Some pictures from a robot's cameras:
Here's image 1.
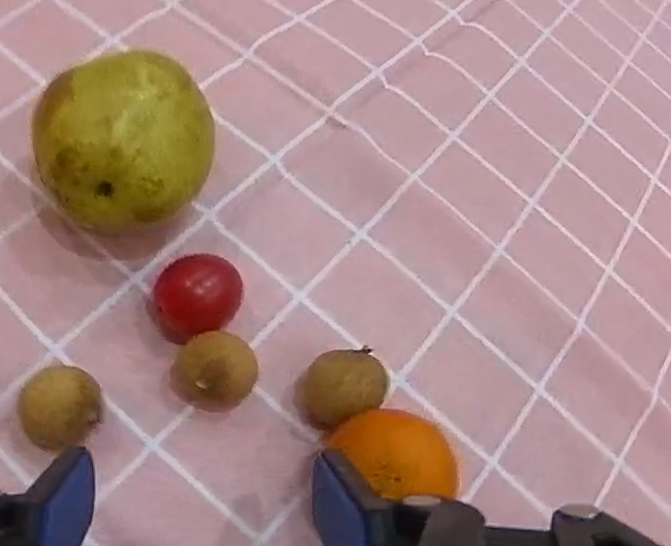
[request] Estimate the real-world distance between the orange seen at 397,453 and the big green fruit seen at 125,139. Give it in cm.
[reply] Somewhere around 12.5 centimeters.
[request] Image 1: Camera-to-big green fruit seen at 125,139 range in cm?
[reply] Estimated at 21.3 centimeters.
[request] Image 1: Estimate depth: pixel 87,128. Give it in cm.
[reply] 21.2 centimeters from the camera.
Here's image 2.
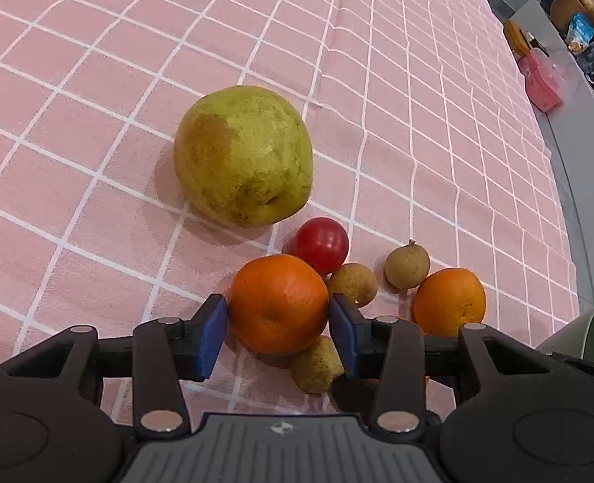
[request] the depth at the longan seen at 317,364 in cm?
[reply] 17.1 centimeters, roughly.
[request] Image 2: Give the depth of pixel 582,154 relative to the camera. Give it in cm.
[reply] The camera is 146.3 centimeters from pixel 582,154.
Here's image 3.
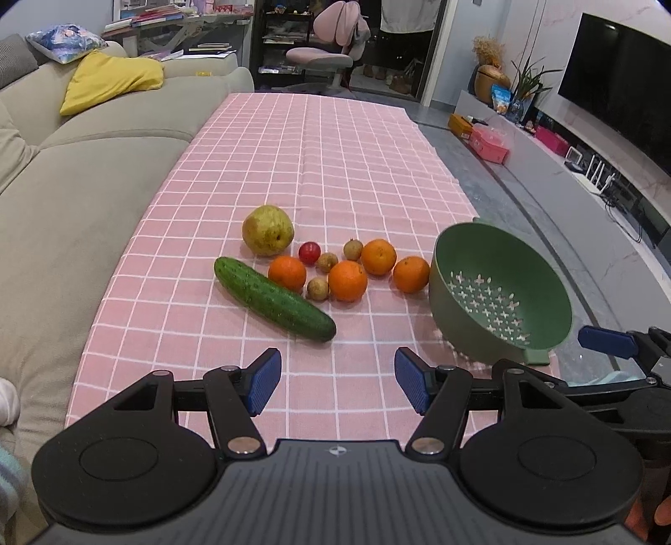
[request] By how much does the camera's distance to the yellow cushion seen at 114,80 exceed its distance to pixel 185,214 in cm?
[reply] It's 33.9 centimeters farther away.
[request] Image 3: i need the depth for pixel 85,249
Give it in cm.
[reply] Estimated at 35.5 centimeters.
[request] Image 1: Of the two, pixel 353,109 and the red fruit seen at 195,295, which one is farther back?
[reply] Pixel 353,109 is deeper.
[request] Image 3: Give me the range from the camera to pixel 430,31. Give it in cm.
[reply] It's about 238.9 centimeters away.
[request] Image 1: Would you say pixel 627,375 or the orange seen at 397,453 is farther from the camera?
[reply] Pixel 627,375 is farther.
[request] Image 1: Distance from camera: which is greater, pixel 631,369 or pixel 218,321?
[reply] Pixel 631,369 is more distant.
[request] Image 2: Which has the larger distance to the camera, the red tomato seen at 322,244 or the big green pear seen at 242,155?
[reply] The red tomato is further away.
